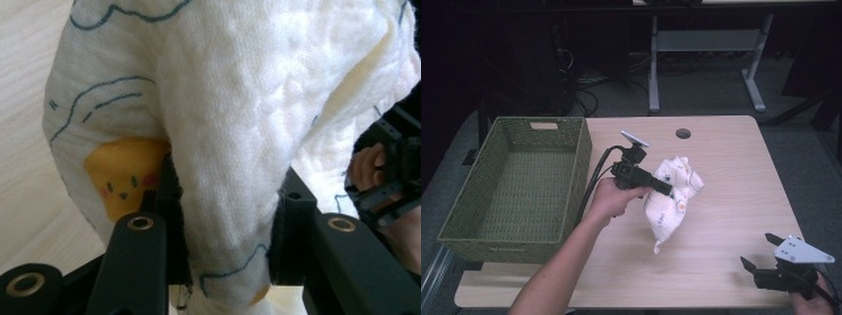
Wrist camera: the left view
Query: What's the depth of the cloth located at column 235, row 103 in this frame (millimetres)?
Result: 66 millimetres or so.
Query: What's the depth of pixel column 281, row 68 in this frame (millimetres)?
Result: 69 millimetres or so.
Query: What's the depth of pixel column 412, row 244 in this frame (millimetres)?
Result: 348 millimetres or so.
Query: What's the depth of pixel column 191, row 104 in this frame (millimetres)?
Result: 68 millimetres or so.
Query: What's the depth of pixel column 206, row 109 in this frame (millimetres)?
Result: 67 millimetres or so.
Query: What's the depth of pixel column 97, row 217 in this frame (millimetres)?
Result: 107 millimetres or so.
